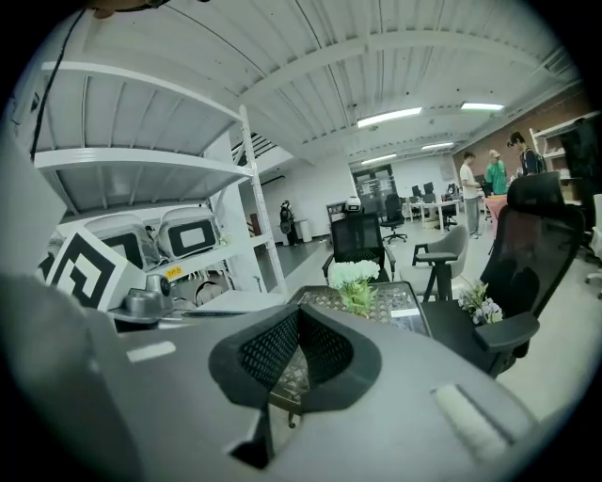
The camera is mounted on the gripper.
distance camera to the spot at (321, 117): 2.26 metres
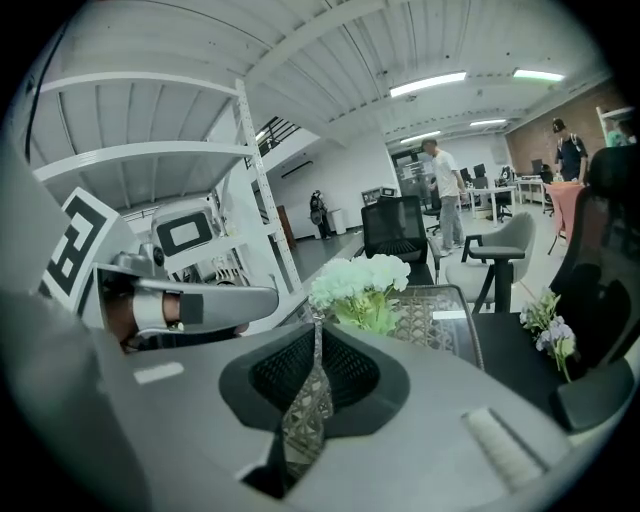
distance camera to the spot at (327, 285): 0.18 metres
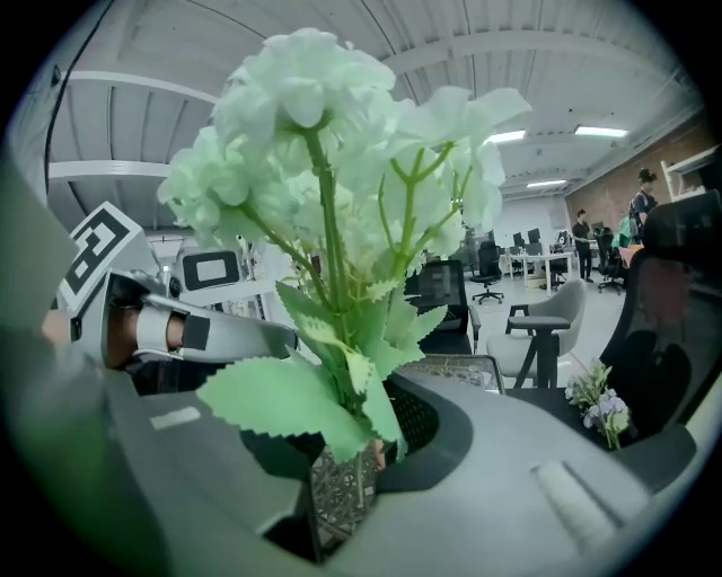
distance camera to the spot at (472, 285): 3.65 metres
